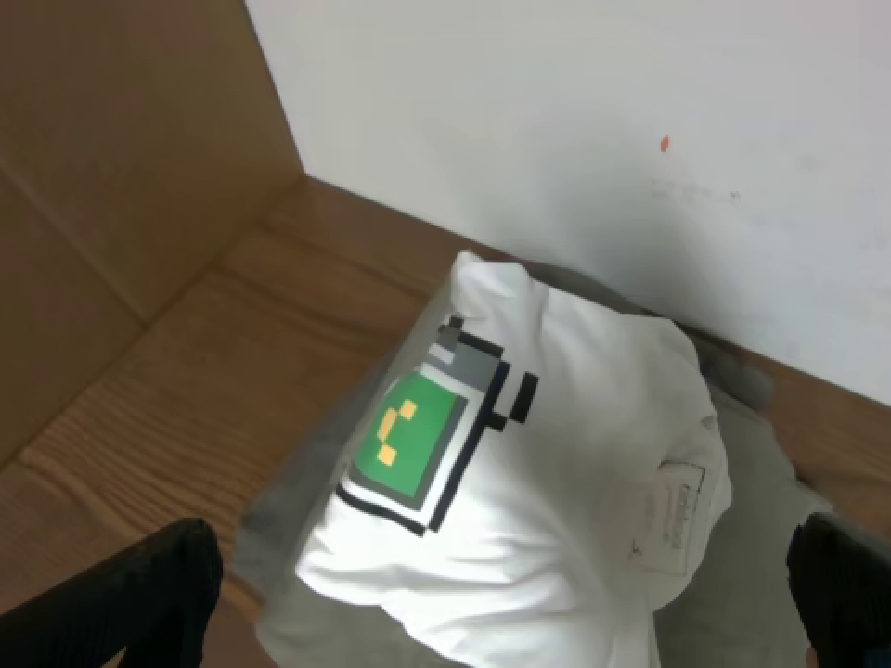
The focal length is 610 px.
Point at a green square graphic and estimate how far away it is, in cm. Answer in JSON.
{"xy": [414, 411], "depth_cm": 30.8}
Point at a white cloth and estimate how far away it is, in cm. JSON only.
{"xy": [526, 587], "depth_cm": 29.8}
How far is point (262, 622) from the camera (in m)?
0.318
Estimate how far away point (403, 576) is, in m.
0.306
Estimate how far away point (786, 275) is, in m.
0.428
